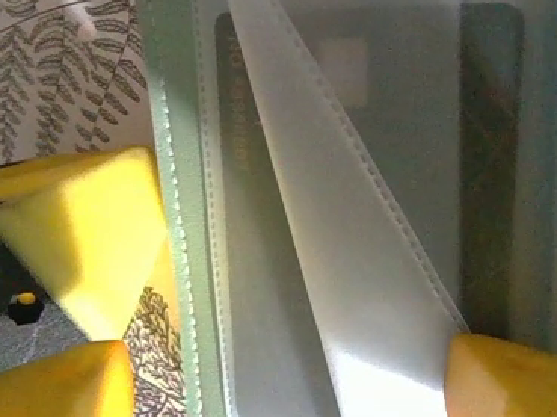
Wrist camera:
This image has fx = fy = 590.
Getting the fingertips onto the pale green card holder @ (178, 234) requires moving 2.3 centimeters to the left, 0.0 centimeters up and 3.8 centimeters forward.
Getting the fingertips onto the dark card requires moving 3.1 centimeters to the right, 3.1 centimeters up and 1.0 centimeters forward.
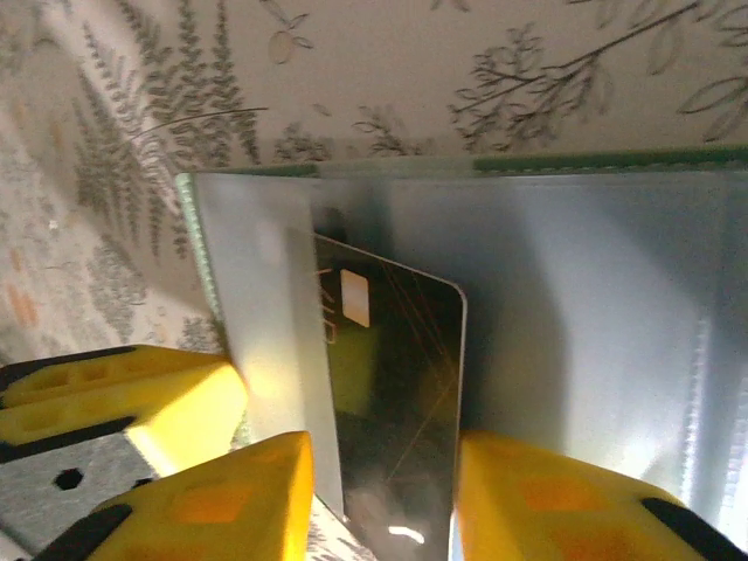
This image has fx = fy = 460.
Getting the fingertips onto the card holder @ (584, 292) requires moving 3.2 centimeters to the right, 3.9 centimeters up and 0.4 centimeters back.
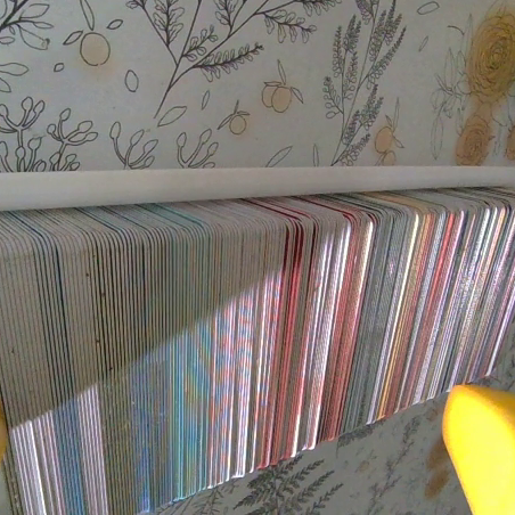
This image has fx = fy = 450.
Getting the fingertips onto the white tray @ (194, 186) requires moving 0.7 centimeters to the left, 3.7 centimeters up and 3.9 centimeters forward.
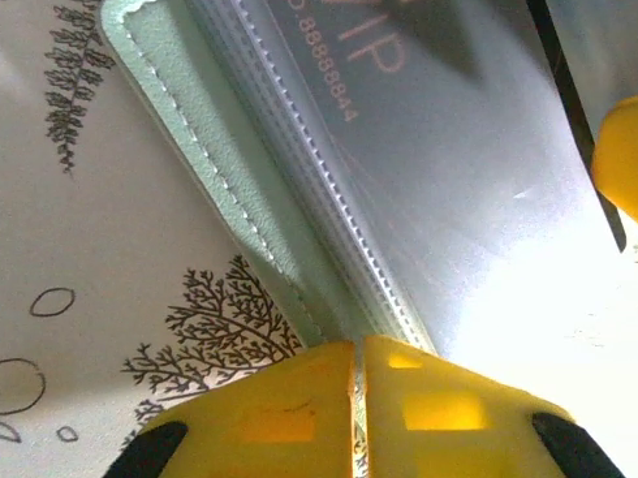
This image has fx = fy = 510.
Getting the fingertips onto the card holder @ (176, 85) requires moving 2.9 centimeters to the left, 5.0 centimeters up and 0.8 centimeters forward.
